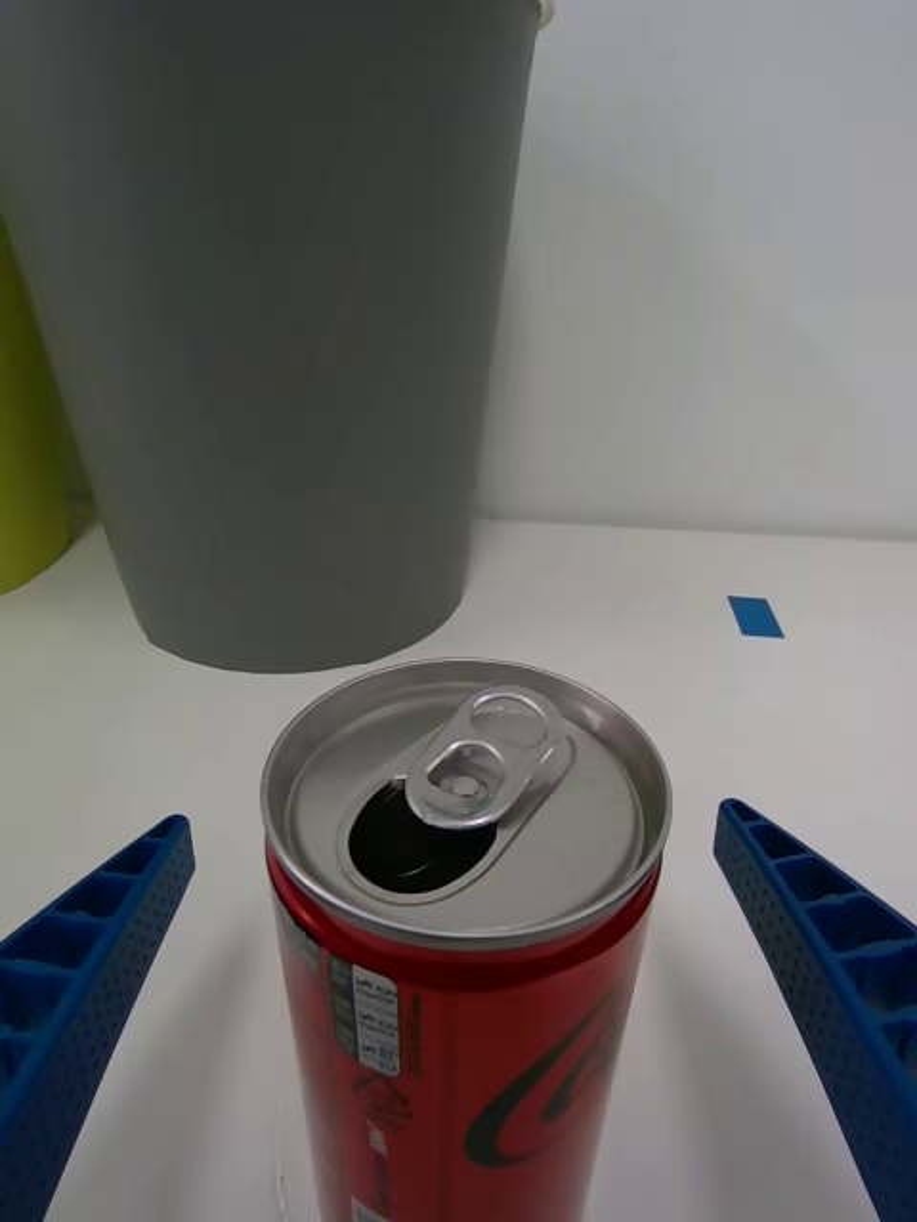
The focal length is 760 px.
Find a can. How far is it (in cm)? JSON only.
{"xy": [463, 905], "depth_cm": 8.1}
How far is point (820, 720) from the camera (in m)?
0.284
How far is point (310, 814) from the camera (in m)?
0.094
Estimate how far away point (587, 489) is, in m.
0.450
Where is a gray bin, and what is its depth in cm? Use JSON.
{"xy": [266, 308], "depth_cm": 23.1}
